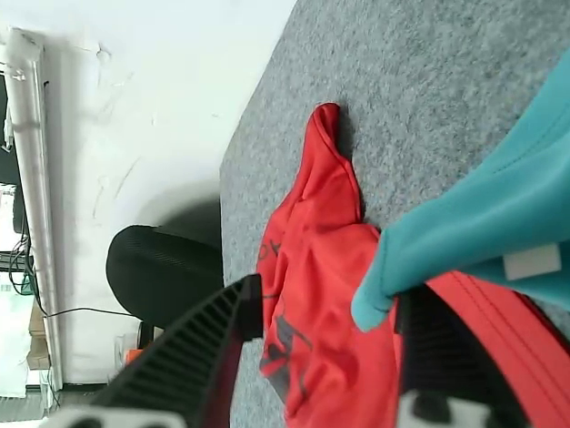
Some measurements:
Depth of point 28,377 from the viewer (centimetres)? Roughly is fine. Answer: 129 cm.
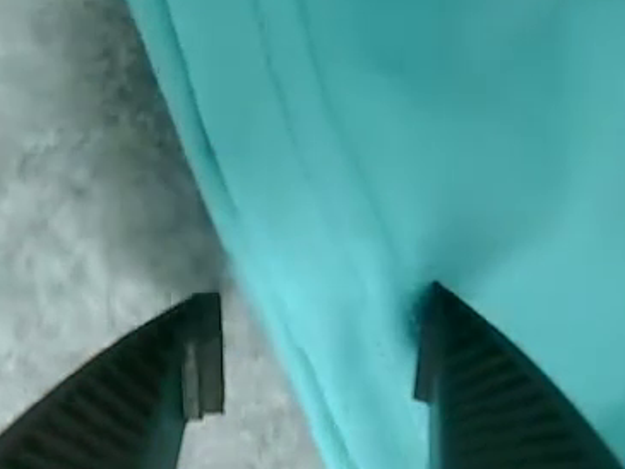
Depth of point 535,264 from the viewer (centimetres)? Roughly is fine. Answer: 12 cm.
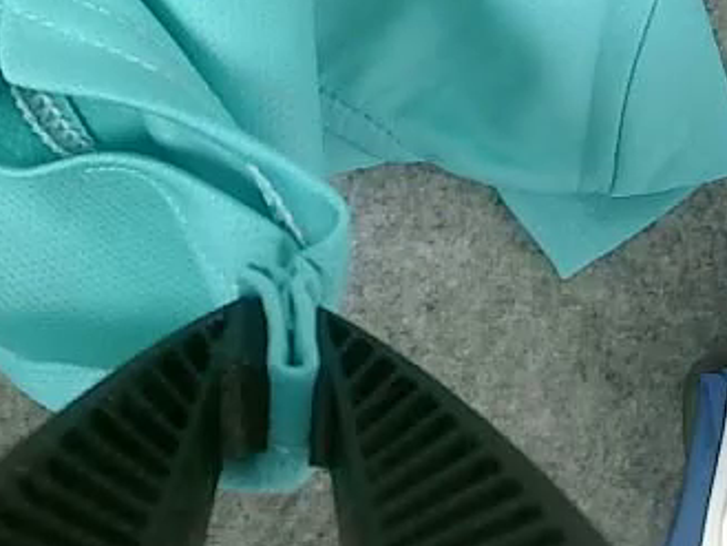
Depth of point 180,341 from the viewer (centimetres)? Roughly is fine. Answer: 12 cm.
